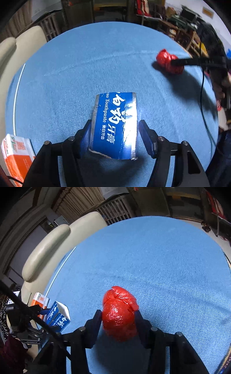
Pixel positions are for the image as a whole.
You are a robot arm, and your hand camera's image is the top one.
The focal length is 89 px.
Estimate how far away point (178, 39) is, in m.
1.23
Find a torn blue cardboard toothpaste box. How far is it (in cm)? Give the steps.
Pixel: (114, 125)
Opposite edges: (91, 124), (137, 126)
Size in pixels = √((137 - 91)² + (126 - 124)²) = 46 px
Real size ≈ 5.4 cm
Depth = focal length · real size / size in pixels = 89 · 5.4 / 46 = 10.4 cm
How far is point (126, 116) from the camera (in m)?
0.10
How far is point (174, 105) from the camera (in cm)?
15.8
